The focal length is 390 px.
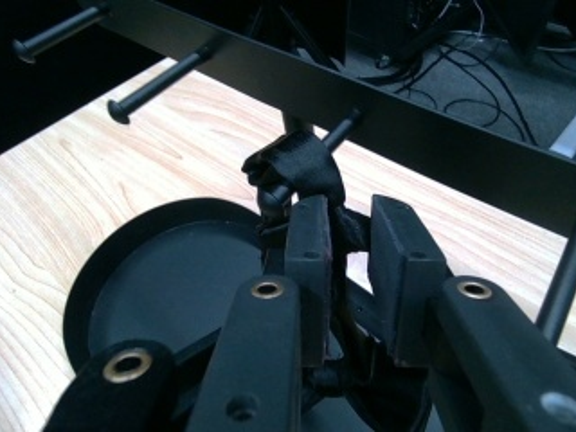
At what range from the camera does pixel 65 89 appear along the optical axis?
0.65 metres

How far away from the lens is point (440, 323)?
69 millimetres

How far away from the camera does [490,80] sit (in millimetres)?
1443

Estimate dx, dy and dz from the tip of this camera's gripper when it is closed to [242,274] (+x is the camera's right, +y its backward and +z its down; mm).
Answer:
(-51, -188, 38)

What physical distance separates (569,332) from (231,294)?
229 mm

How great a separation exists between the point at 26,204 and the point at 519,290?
1.412ft

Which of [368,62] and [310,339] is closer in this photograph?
[310,339]

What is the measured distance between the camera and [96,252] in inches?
11.67

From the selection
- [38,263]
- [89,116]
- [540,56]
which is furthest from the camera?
[540,56]

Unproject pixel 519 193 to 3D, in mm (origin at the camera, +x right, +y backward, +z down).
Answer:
(60, -97, -6)

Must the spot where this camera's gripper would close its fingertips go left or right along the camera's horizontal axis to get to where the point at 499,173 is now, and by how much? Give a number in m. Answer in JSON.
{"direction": "right", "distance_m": 0.037}

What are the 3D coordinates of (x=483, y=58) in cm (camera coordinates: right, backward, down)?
(79.8, -153.5, -64.3)

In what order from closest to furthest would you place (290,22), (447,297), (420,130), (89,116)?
(447,297)
(420,130)
(89,116)
(290,22)

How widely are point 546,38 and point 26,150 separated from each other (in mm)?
1919

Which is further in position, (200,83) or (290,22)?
(290,22)

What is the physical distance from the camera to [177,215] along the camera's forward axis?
326 mm

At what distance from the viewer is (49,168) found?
0.41m

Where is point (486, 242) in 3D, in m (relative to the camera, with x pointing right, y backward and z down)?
(0.152, -0.288, 0.020)

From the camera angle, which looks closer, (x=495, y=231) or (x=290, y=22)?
(x=495, y=231)

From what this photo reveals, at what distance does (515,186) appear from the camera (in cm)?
9.6

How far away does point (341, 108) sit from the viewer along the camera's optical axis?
0.388 feet

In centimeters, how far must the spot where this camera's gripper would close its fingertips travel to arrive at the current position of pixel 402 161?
2.9

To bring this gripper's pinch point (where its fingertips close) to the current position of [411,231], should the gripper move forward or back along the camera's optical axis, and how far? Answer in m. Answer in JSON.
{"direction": "back", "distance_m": 0.030}

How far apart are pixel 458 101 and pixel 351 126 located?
1.47 meters

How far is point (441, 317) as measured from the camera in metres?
0.07

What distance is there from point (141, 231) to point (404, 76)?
1445 millimetres

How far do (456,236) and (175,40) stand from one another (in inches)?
9.40
